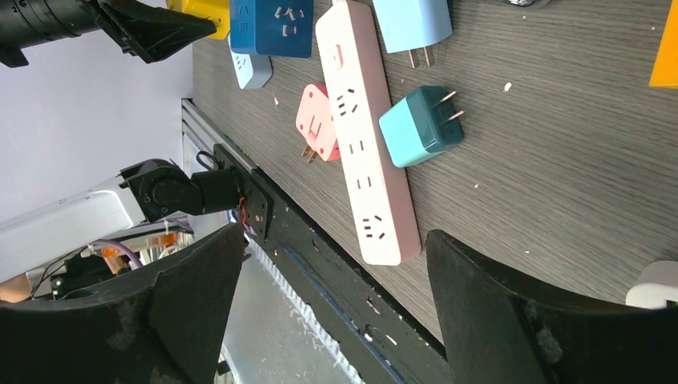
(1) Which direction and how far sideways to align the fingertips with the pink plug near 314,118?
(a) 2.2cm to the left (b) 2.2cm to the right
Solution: a
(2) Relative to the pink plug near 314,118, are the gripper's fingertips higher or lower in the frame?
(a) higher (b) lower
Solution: b
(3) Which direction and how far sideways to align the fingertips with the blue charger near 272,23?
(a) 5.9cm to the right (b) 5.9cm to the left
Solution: b
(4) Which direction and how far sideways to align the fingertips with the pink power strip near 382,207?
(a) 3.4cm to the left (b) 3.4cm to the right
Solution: b
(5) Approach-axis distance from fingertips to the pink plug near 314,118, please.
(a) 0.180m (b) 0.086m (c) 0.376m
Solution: a
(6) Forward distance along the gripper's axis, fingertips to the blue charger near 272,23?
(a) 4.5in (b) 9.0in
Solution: b
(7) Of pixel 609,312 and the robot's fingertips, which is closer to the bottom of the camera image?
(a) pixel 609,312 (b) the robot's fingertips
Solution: a
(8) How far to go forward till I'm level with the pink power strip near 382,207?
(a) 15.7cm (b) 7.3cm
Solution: b
